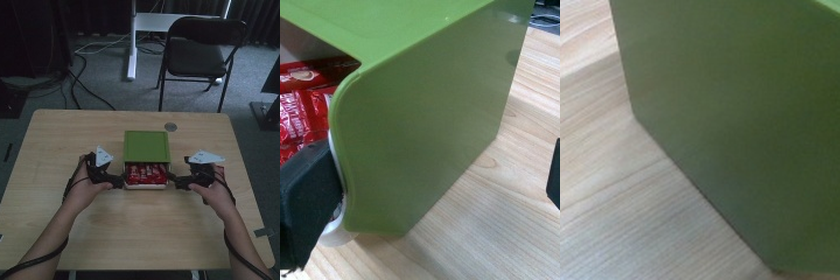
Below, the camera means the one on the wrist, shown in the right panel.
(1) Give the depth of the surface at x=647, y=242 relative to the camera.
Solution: The depth is 17.5 centimetres.
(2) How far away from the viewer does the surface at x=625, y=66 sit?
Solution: Roughly 18.7 centimetres from the viewpoint.
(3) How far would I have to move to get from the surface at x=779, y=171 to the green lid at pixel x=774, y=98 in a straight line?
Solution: Estimated: 2.7 centimetres.
